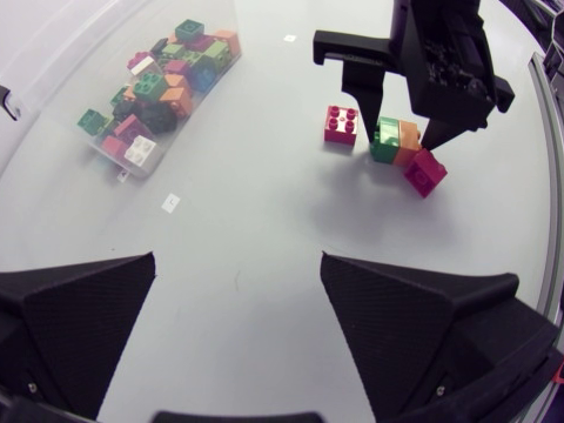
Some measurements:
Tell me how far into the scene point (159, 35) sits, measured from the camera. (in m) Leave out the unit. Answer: 0.179
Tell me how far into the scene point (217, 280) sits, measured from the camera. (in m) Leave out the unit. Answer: 0.224
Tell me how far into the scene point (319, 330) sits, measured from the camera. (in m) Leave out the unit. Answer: 0.202
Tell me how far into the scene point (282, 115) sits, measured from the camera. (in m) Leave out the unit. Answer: 0.277
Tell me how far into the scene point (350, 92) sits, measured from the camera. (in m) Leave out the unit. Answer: 0.173
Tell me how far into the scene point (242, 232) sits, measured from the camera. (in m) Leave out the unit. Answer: 0.237
